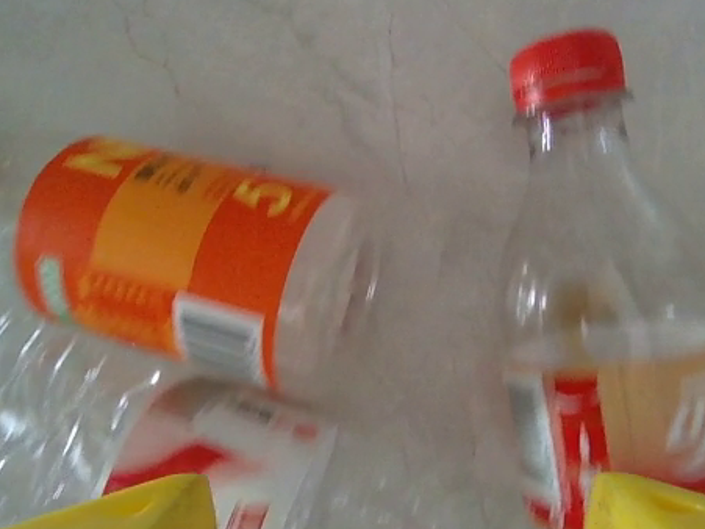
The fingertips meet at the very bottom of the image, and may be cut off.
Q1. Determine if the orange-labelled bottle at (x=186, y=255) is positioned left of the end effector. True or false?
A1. True.

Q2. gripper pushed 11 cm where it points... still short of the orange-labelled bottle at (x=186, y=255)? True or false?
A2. False.

